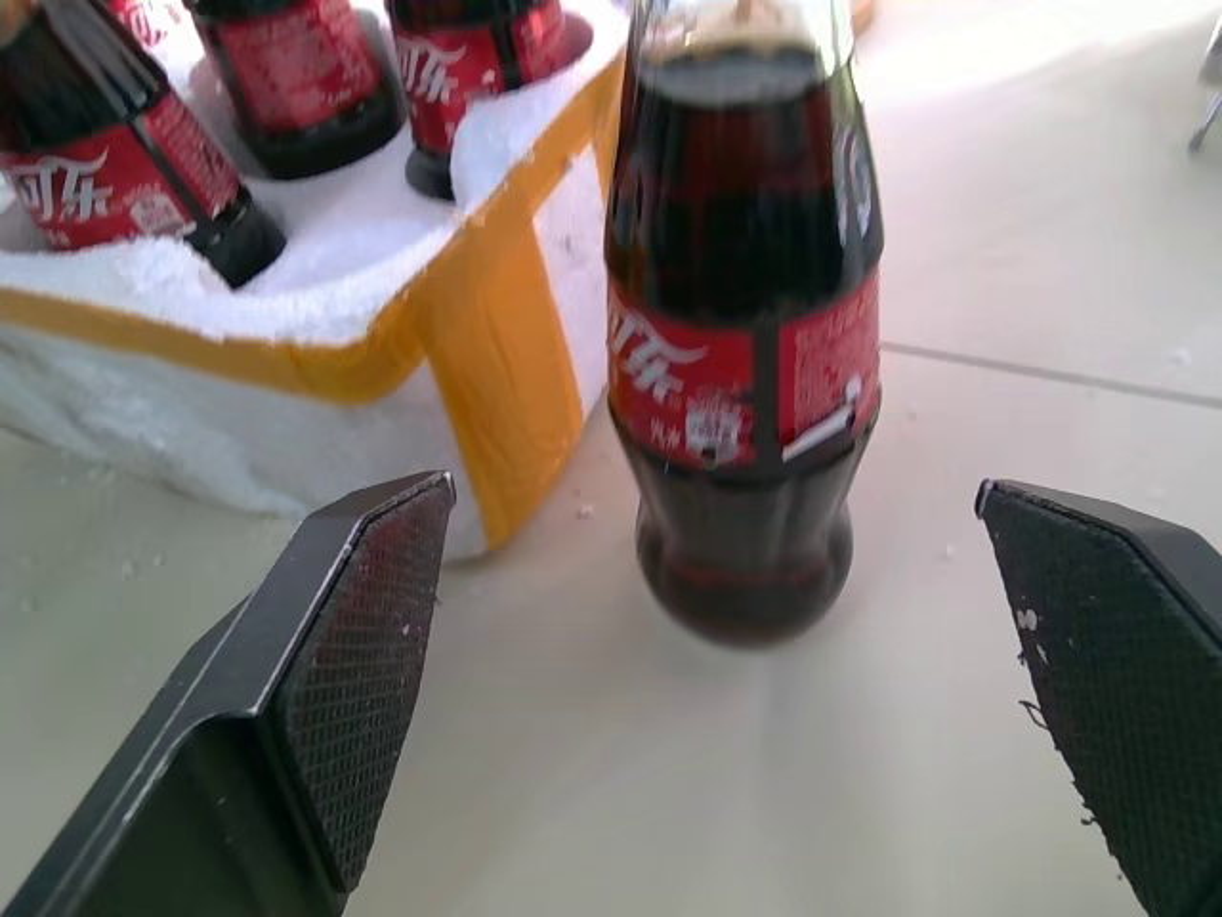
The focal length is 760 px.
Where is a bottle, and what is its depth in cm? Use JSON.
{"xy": [739, 325], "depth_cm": 12.7}
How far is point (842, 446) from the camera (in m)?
0.153
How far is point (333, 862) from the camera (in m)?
0.064
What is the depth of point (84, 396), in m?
0.223
